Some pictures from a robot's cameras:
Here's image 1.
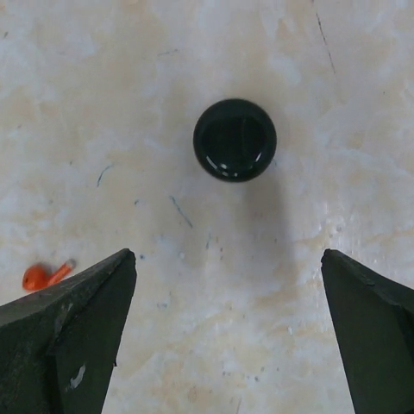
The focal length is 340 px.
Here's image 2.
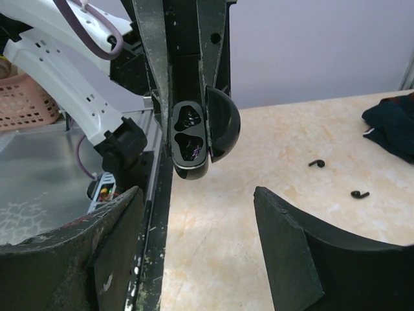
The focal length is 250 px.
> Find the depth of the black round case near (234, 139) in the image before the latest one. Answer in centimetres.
approximately 19.4 cm
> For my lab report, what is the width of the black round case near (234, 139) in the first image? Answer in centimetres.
approximately 4.8 cm
